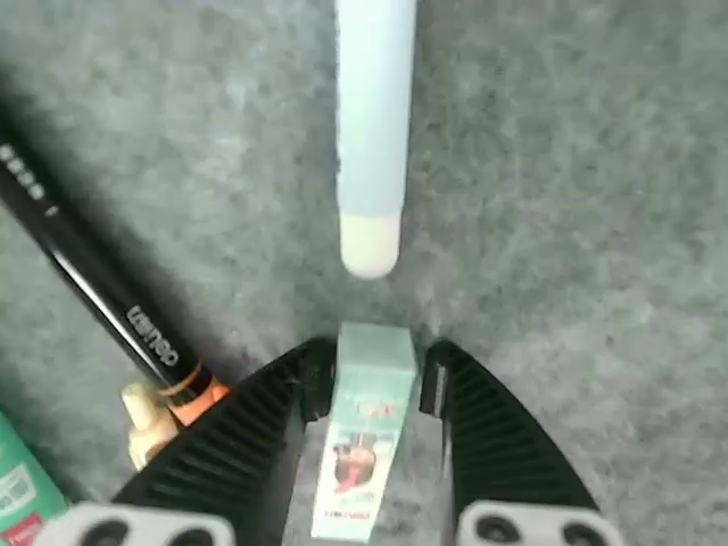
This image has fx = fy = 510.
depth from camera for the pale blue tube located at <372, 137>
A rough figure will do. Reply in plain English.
From the lens, the pale blue tube located at <372, 137> is about 8 cm away.
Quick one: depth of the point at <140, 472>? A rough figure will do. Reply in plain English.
The estimated depth of the point at <140, 472> from the camera is 8 cm.
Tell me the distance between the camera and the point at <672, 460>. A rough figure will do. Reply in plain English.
The point at <672, 460> is at a depth of 14 cm.
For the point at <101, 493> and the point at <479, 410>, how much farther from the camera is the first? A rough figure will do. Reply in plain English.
The depth of the point at <101, 493> exceeds that of the point at <479, 410> by 4 cm.
